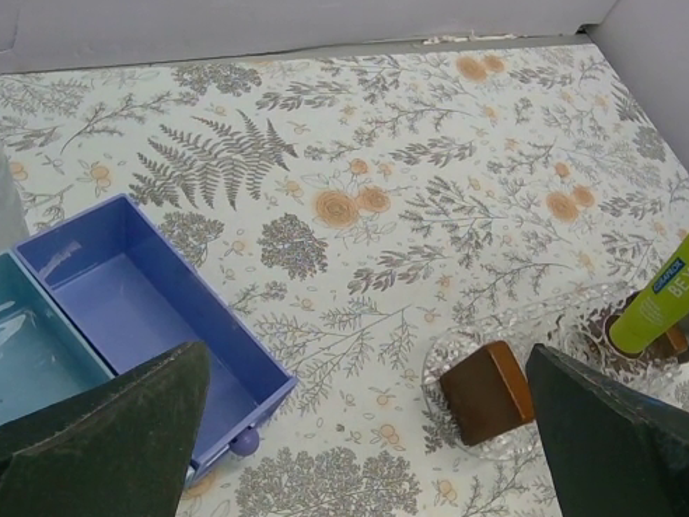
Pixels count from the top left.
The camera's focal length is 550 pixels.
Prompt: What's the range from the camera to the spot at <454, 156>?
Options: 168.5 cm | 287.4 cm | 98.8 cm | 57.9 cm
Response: 57.9 cm

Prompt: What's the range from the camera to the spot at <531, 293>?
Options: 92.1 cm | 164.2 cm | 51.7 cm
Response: 51.7 cm

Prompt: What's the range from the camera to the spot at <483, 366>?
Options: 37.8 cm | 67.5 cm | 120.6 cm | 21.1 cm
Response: 37.8 cm

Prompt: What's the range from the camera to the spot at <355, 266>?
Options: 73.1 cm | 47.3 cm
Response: 47.3 cm

